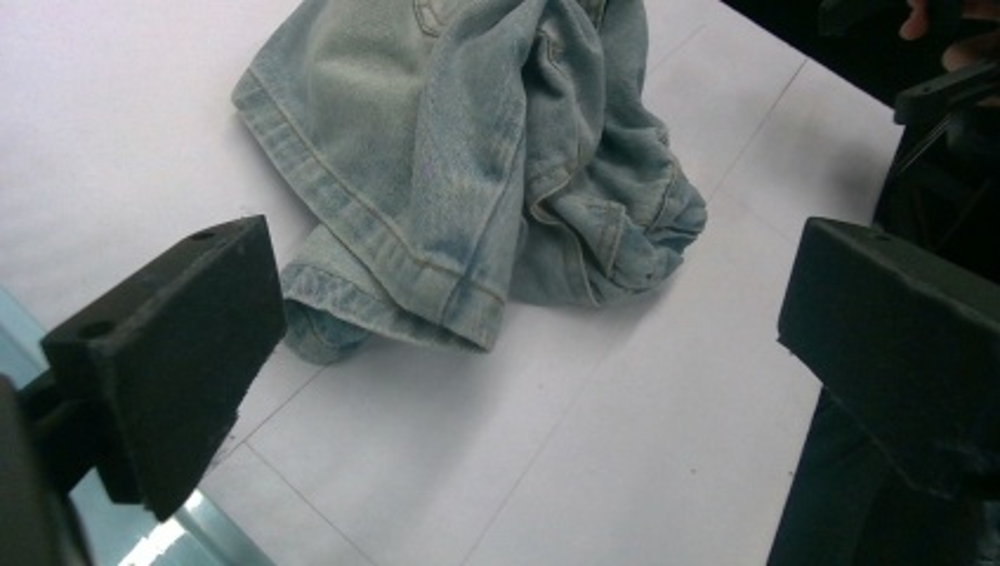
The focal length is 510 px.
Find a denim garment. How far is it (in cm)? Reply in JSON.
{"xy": [463, 140], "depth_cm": 19.0}
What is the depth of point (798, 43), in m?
0.523
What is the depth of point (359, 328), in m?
0.196
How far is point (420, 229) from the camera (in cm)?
17.9
